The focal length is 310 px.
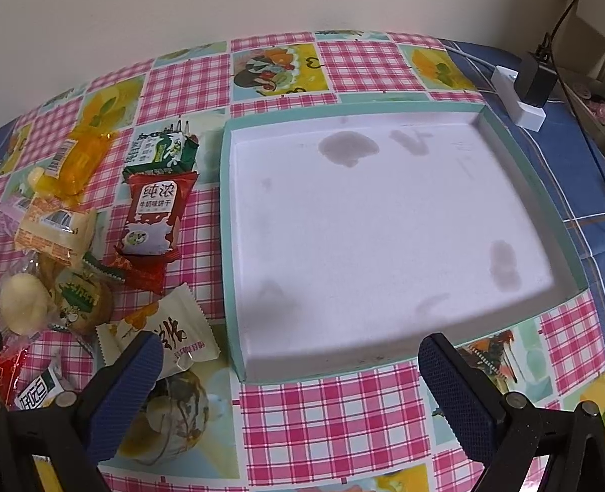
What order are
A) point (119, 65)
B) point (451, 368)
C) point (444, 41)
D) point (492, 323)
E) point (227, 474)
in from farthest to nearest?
1. point (444, 41)
2. point (119, 65)
3. point (492, 323)
4. point (227, 474)
5. point (451, 368)

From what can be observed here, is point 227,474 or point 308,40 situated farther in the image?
point 308,40

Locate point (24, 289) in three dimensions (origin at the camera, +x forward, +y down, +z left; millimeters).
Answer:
(181, 38, 235)

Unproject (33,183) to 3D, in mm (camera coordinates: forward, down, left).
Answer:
(249, -72, 307)

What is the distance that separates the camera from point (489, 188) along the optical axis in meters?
0.257

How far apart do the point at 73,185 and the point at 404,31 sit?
52.2cm

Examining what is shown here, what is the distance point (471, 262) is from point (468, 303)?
1.40 inches

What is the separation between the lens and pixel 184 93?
0.335m

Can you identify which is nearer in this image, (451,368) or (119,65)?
(451,368)

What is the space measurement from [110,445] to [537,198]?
34.4 cm

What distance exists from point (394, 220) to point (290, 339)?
4.86 inches

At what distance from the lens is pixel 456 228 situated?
236 millimetres

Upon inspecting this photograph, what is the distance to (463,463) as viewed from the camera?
153 mm

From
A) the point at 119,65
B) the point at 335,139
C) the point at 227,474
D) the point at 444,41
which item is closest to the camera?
the point at 227,474

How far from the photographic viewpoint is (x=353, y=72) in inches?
13.64

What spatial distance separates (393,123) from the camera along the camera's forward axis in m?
0.293

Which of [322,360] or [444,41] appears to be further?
[444,41]

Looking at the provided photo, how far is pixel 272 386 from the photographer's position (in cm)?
18.9

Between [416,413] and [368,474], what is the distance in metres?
0.052

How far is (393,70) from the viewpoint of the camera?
35.3cm

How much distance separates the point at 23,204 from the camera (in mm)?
232

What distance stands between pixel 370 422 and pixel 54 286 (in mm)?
293

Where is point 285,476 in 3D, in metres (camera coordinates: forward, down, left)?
(0.157, 0.147, 0.009)
